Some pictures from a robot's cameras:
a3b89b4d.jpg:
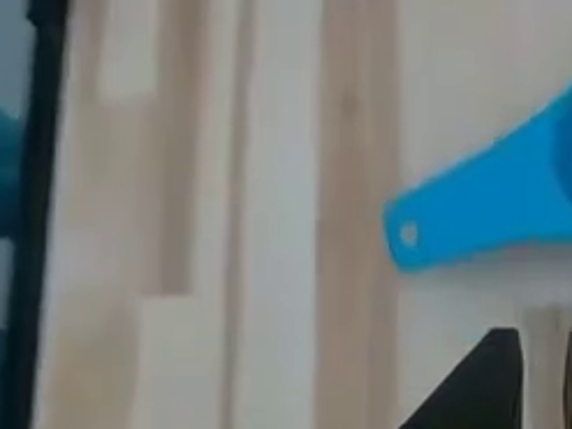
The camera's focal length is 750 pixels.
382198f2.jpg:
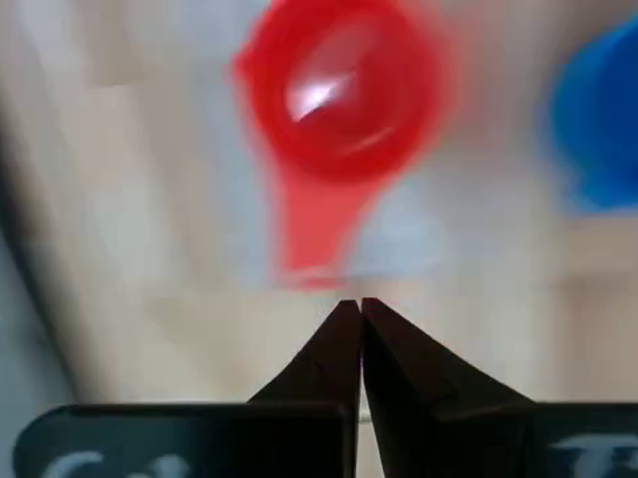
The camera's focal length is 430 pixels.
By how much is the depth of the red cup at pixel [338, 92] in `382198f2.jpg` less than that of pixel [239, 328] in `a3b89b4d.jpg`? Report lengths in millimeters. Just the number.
112
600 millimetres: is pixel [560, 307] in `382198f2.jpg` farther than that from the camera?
nope
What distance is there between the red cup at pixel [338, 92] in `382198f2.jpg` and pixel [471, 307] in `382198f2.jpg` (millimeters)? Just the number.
149
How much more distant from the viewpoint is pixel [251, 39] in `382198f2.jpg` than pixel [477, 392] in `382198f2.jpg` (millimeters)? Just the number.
168
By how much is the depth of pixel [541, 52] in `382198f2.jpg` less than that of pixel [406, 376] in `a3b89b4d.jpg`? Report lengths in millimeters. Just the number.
88
